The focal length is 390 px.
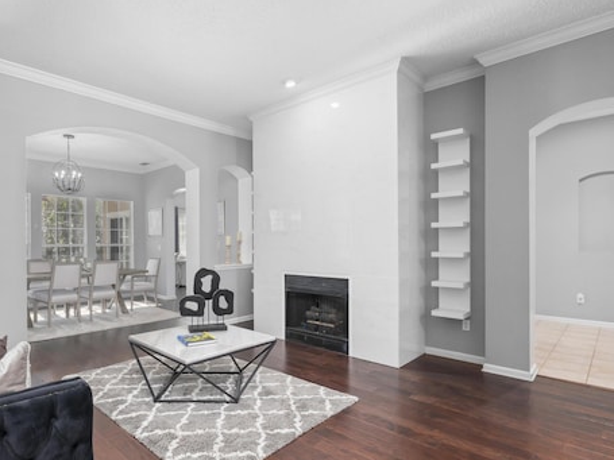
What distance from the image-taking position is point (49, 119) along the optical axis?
3836 millimetres

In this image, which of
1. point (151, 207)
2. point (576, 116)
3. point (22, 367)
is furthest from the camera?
point (151, 207)

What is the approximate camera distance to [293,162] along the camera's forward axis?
4715mm

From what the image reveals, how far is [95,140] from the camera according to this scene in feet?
20.5

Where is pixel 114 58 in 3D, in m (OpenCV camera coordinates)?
(-1.80, -1.59, 3.55)

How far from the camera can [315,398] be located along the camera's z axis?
301 cm

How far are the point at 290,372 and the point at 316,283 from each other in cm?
117

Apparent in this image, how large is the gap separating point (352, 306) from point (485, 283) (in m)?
1.27

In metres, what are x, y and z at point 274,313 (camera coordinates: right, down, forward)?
(-0.42, 1.05, 4.86)

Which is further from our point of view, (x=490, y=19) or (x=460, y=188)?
(x=460, y=188)

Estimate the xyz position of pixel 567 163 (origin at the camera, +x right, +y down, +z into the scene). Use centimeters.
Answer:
(356, -90, 605)

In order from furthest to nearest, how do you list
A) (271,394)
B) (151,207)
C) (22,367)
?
(151,207) → (271,394) → (22,367)

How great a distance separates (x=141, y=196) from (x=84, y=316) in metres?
3.56

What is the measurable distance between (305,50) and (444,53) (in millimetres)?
1290

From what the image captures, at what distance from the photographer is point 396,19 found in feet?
10.7

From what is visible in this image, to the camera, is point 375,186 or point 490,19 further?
point 375,186

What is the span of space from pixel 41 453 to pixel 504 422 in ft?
9.13

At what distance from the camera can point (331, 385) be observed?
3.34 m

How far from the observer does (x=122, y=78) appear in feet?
13.1

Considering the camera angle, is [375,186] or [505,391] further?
[375,186]

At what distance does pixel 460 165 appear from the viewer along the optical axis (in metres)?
4.16

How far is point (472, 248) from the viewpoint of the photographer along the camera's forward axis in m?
4.23

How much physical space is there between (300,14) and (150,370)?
3.25 metres
